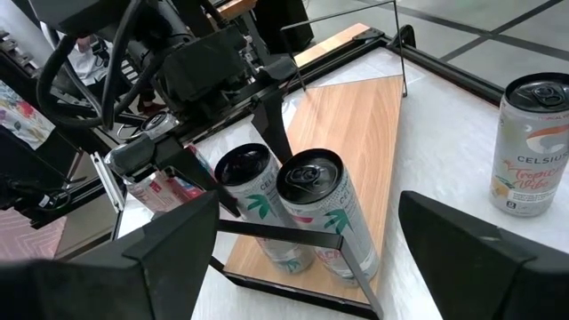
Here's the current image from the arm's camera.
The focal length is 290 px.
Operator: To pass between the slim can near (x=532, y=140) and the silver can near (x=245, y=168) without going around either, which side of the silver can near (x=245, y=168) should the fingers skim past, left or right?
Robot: right
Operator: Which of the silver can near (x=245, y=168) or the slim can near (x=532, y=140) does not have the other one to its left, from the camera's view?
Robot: the silver can
